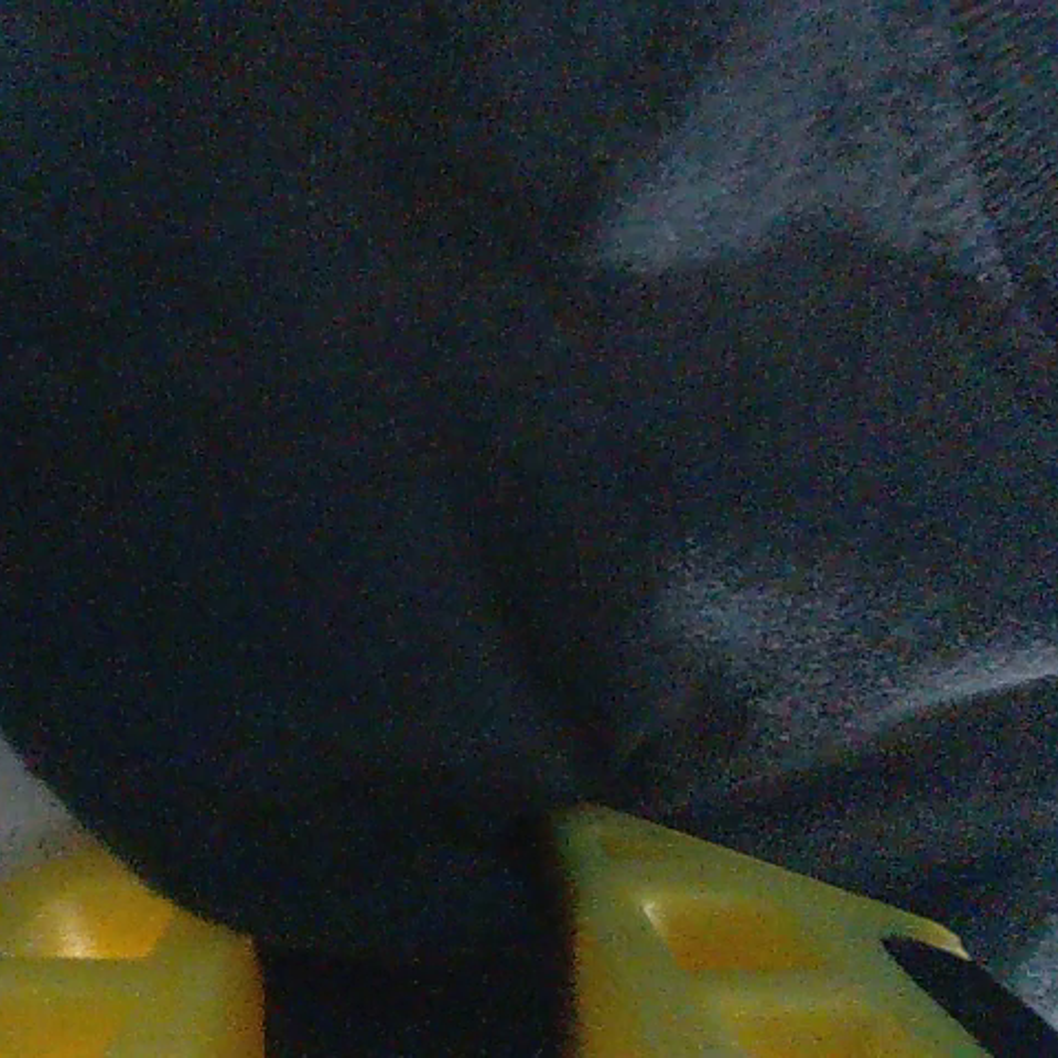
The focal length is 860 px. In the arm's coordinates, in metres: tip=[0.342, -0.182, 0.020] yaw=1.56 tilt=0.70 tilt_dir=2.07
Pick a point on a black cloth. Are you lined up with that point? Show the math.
Black cloth: pixel (360, 441)
Where the gripper would land if lowered vertically: (414, 843)
Offset right in the picture: about -0.010 m
Offset up in the picture: about 0.044 m
Picture right, in the arm's axes = (cos(yaw), sin(yaw)) = (cos(1.56), sin(1.56)) = (0.011, 1.000)
Picture up, in the arm's axes = (-sin(yaw), cos(yaw)) = (-1.000, 0.011)
Move = offset right * picture right + offset up * picture up = -0.010 * (0.011, 1.000) + 0.044 * (-1.000, 0.011) = (-0.044, -0.010) m
Target = tip + move = (0.342, -0.182) + (-0.044, -0.010) = (0.298, -0.192) m
Distance to move = sqrt((-0.044)^2 + (-0.010)^2) = 0.045 m
Lined up (within 0.02 m)? 0.045 >= 0.02, so no
